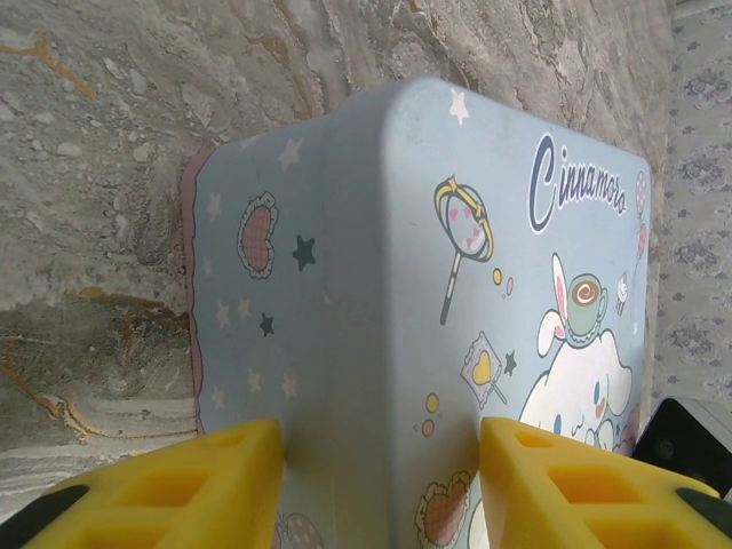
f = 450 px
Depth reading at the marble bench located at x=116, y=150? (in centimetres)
10.7

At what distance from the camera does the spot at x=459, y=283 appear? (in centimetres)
8.1

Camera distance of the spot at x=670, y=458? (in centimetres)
17.8

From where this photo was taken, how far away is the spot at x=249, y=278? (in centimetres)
9.7

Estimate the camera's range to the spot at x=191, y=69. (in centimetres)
11.9

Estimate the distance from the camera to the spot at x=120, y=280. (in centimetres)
10.9

